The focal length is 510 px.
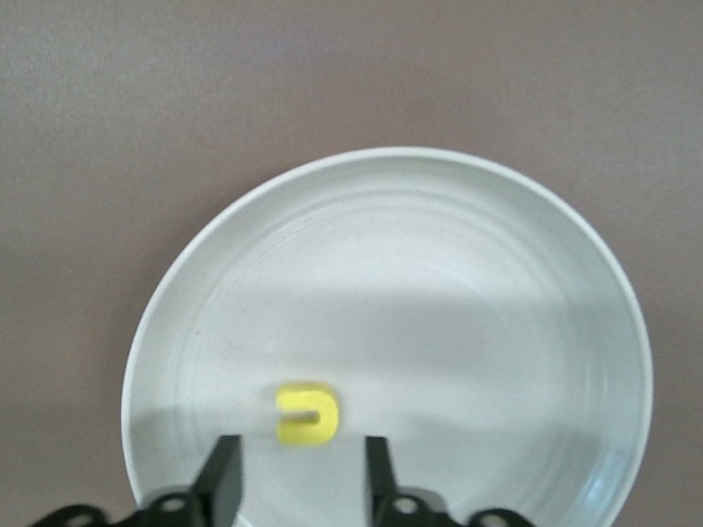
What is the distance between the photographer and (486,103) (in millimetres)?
200

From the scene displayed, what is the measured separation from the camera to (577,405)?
207 mm

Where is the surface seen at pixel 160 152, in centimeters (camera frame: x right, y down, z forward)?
(-7.2, -4.1, 18.8)

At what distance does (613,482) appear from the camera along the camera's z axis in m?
0.201

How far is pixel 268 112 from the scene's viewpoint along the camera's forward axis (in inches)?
7.52

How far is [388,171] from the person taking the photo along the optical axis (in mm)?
180

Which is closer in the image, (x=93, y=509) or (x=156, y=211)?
(x=93, y=509)

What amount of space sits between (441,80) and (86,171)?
0.455ft

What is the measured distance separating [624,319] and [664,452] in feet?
0.274

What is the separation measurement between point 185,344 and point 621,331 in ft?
0.545

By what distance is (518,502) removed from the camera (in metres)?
0.212

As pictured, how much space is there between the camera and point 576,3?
0.655 feet

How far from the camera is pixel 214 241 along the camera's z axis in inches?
6.73

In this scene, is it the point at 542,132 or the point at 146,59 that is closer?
the point at 146,59

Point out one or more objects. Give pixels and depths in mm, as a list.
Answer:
- beige plate [440,296]: 201 mm

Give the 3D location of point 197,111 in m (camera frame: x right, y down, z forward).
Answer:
(-0.058, -0.057, 0.188)

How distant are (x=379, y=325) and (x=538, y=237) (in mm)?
69

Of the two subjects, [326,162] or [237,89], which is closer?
[326,162]
